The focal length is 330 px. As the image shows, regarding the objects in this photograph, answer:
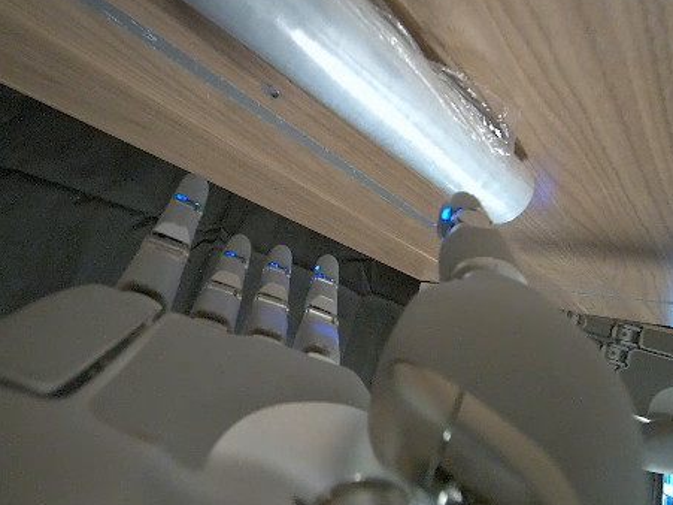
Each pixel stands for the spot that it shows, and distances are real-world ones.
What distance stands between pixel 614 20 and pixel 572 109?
59 millimetres

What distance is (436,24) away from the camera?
16.7cm

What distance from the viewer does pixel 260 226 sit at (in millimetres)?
665

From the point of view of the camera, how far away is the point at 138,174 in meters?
0.521

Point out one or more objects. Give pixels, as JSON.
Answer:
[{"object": "roll", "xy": [348, 82]}]

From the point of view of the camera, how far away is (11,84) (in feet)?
1.141

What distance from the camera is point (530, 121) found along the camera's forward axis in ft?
0.707

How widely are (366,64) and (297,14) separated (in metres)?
0.036

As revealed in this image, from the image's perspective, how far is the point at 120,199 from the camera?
0.511 metres

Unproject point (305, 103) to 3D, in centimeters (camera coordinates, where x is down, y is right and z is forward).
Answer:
(-10.7, -2.5, 25.7)

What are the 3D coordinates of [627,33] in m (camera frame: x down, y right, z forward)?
(-0.088, 0.127, 0.149)

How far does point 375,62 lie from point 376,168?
0.580ft

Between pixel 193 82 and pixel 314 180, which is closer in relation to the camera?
pixel 193 82

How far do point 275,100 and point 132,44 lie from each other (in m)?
0.107

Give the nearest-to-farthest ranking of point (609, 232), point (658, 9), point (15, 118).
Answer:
point (658, 9)
point (609, 232)
point (15, 118)

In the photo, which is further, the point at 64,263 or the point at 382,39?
the point at 64,263

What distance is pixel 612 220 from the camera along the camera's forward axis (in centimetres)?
31.2

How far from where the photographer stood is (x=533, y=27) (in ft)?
0.514
